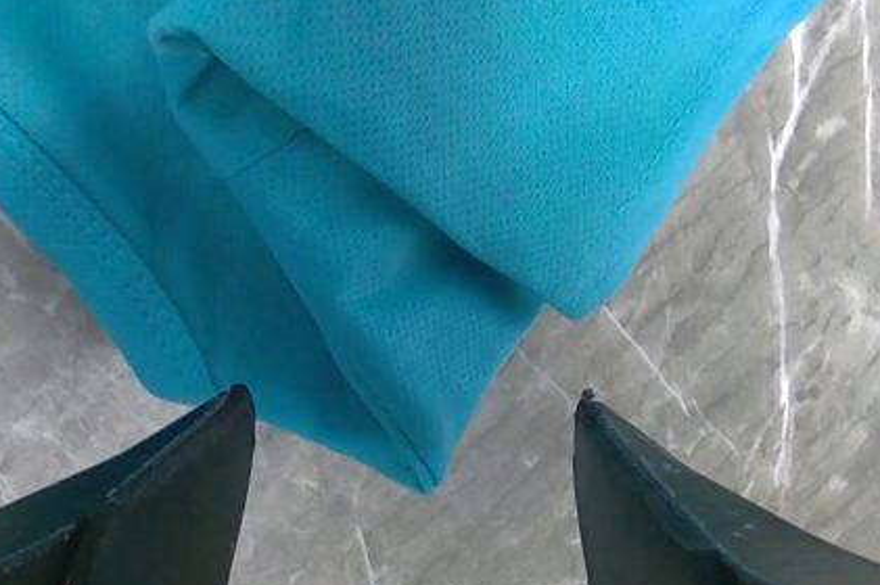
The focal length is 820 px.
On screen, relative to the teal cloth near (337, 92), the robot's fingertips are lower.
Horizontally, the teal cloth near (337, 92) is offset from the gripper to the left.
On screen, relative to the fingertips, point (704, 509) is lower.
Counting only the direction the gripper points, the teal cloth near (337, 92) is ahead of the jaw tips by 28 millimetres.
